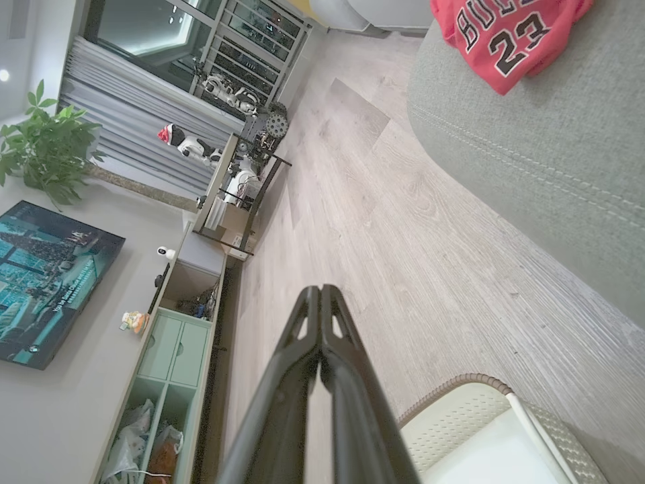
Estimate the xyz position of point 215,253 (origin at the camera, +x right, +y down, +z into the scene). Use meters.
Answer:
(-0.808, 0.091, 2.511)

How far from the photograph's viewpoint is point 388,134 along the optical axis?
4.053ft

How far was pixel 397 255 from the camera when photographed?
91.5 cm

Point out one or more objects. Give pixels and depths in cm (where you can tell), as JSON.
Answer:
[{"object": "seat", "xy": [614, 175]}, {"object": "basket", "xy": [459, 419], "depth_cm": 47.1}, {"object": "clothing", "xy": [507, 33], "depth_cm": 24.9}]

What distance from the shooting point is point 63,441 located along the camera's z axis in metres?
1.51

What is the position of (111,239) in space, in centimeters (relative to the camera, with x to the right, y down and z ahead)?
(-158.1, -1.6, 246.8)

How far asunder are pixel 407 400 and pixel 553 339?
318 mm

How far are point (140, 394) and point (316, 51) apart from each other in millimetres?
3301

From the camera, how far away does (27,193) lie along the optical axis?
2.52 meters

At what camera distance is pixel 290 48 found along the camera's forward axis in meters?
3.51

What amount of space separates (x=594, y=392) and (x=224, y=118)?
3.81 m

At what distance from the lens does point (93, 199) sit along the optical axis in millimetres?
2769

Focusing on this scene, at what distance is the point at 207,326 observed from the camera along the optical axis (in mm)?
1999

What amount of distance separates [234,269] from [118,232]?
37.84 inches

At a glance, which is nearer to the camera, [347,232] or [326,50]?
[347,232]

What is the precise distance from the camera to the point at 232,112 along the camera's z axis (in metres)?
3.68

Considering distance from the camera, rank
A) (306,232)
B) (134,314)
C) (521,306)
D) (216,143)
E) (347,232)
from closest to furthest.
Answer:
(521,306), (347,232), (306,232), (134,314), (216,143)

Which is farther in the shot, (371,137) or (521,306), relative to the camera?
(371,137)
